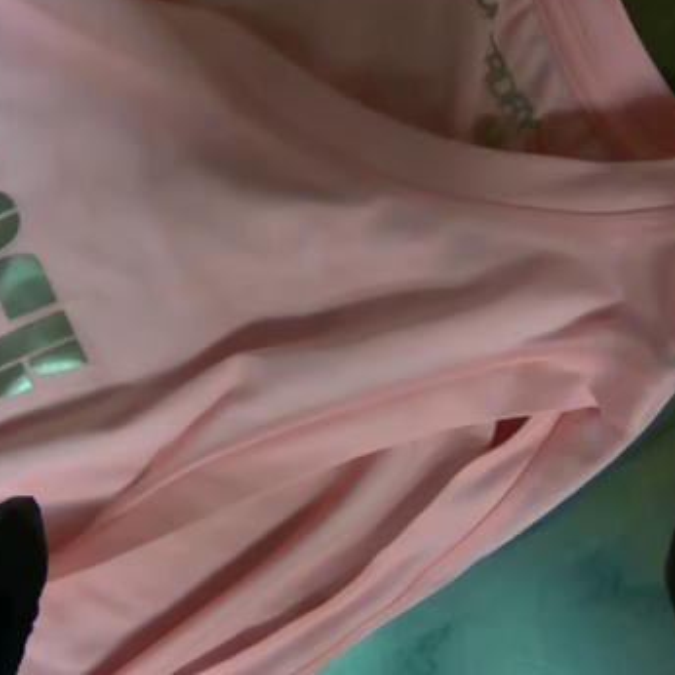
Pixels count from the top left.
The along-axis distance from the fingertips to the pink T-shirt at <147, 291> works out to 11.4 centimetres.
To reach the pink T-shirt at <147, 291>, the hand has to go left.
